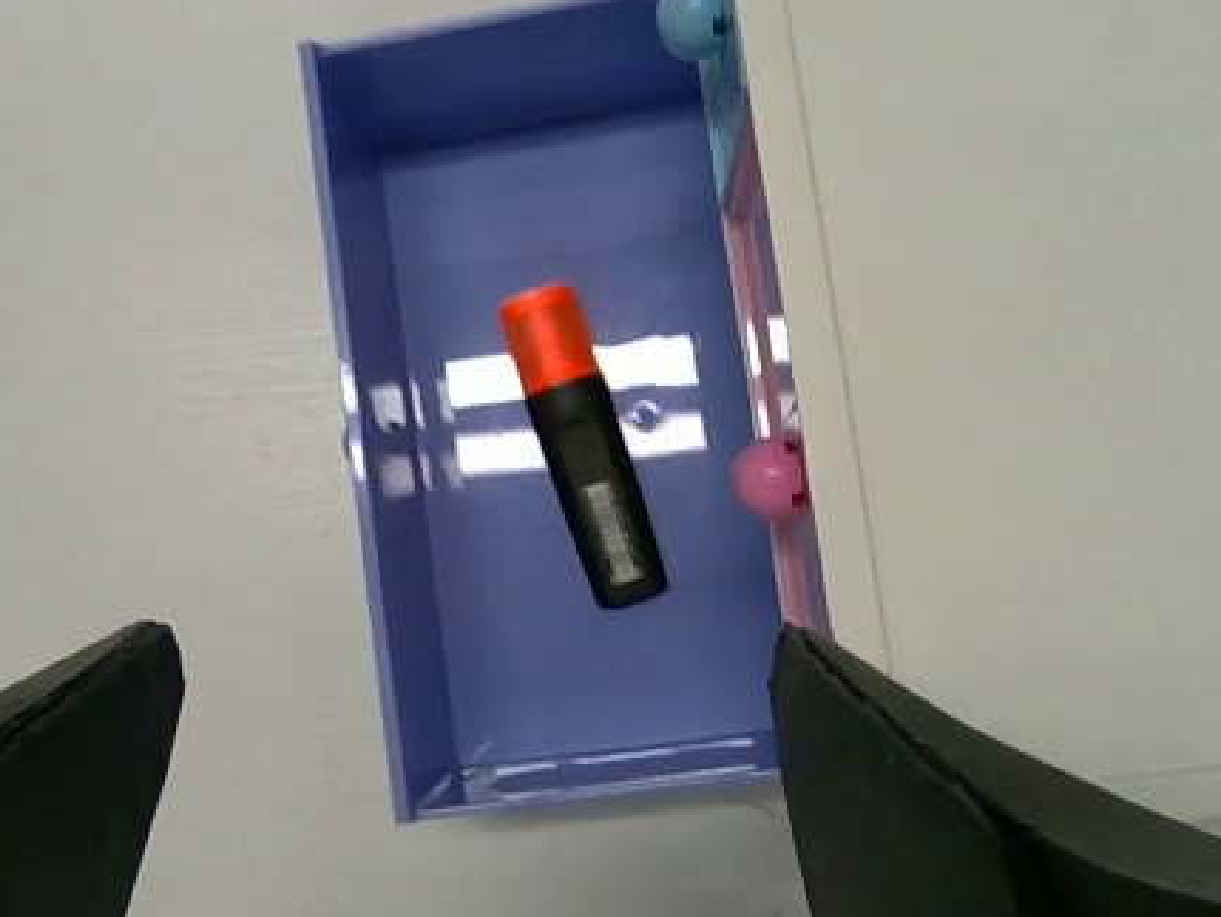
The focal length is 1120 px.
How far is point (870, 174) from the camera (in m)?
0.217
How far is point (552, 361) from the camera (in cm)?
35.9
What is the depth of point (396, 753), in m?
0.311
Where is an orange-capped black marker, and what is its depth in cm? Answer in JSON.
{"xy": [549, 330], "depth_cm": 36.0}
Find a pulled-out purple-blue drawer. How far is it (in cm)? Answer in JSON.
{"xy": [509, 151], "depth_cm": 38.6}
